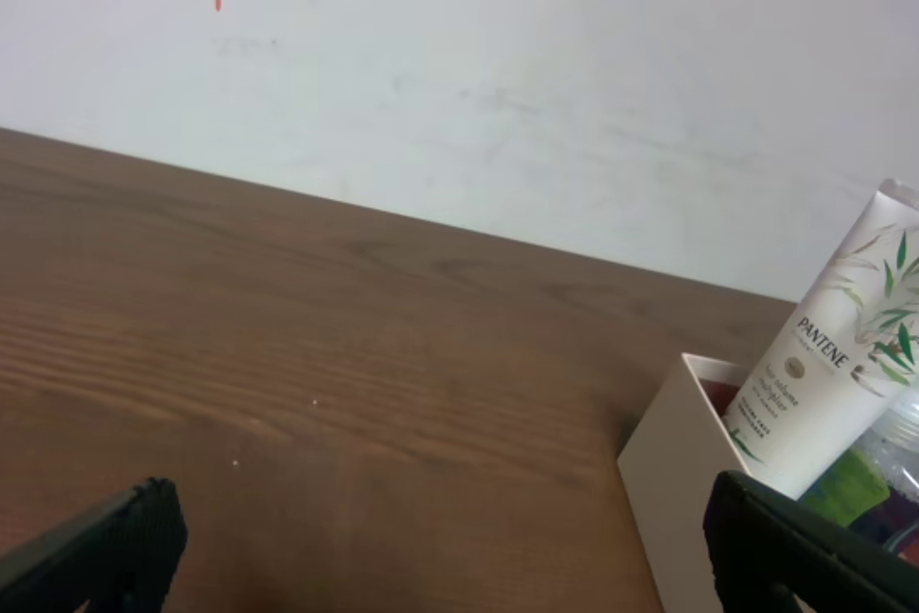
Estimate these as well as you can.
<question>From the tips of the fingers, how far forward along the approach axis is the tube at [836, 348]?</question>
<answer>0.136 meters</answer>
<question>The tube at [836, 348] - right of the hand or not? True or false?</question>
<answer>true</answer>
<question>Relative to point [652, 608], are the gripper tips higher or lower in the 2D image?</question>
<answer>higher</answer>
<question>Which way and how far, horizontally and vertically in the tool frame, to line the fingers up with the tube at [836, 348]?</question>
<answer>0.176 meters right, 0.048 meters down</answer>
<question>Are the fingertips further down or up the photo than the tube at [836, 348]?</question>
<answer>down</answer>
